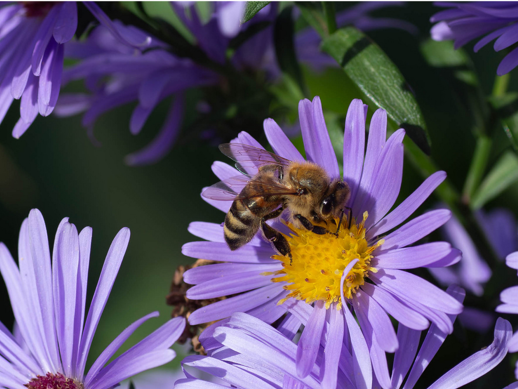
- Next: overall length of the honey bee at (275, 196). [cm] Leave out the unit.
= 1.5
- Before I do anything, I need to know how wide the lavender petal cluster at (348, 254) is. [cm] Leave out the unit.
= 2.9
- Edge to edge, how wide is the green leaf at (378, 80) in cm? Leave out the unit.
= 0.4
